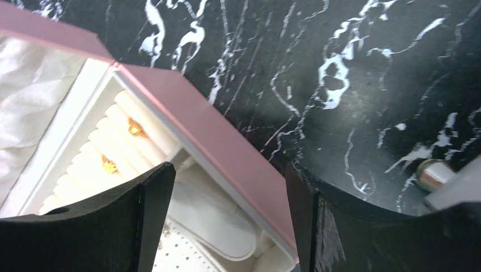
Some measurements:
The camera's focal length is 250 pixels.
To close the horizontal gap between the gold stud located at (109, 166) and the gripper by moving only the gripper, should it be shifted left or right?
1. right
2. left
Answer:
2
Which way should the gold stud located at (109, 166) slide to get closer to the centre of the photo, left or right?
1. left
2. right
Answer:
2
